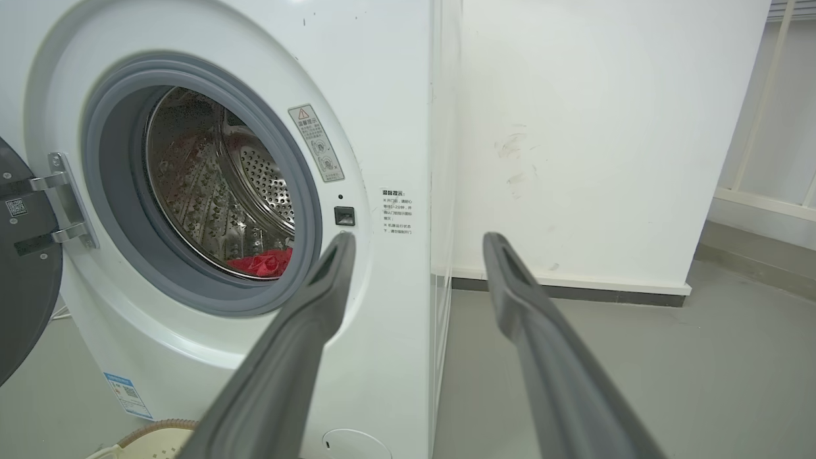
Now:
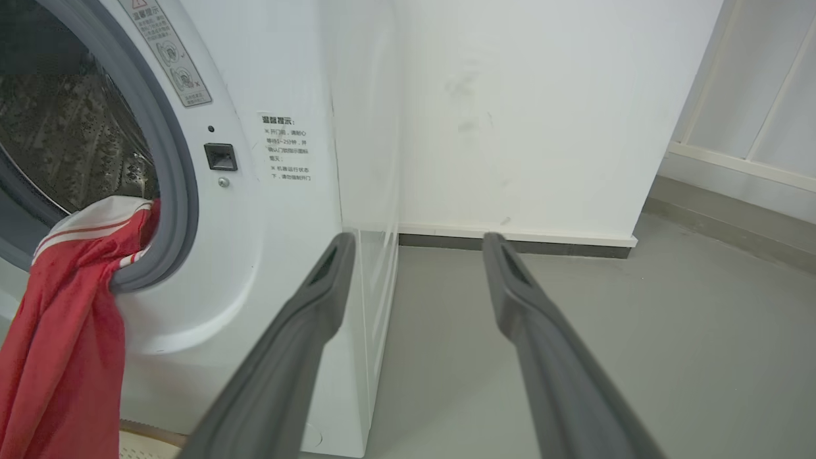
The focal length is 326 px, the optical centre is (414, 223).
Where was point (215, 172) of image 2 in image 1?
[339, 226]
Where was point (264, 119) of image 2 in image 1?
[384, 192]
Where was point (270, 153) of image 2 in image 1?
[384, 215]
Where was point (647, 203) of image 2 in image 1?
[700, 249]
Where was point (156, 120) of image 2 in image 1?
[303, 190]
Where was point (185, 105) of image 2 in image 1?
[325, 180]
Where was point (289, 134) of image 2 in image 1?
[400, 202]
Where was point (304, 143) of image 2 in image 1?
[409, 208]
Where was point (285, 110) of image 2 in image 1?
[397, 185]
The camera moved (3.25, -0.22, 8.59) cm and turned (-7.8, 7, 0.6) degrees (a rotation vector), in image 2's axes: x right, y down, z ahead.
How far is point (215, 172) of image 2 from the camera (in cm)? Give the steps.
Match in image 1: (339, 226)
Lens distortion: small
Corrected for the turn = (339, 226) rotated by (7.8, -7, -0.6) degrees = (295, 182)
Shift in x = 295 - 215 = 80 px
Pixels from centre = 295 - 414 = -119 px
Depth = (focal length * move right - pixels from centre * move ahead) / shift = (326 * 3.25 - (-119) * 8.59) / 80 = (1059.5 - (-1022.21)) / 80 = 2081.71 / 80 = 26.0 cm
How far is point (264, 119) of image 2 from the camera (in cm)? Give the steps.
Match in image 1: (384, 192)
Lens distortion: small
Corrected for the turn = (384, 192) rotated by (7.8, -7, -0.6) degrees = (341, 146)
Shift in x = 341 - 264 = 77 px
Pixels from centre = 341 - 414 = -73 px
Depth = (focal length * move right - pixels from centre * move ahead) / shift = (326 * 3.25 - (-73) * 8.59) / 77 = (1059.5 - (-627.07)) / 77 = 1686.57 / 77 = 21.9 cm
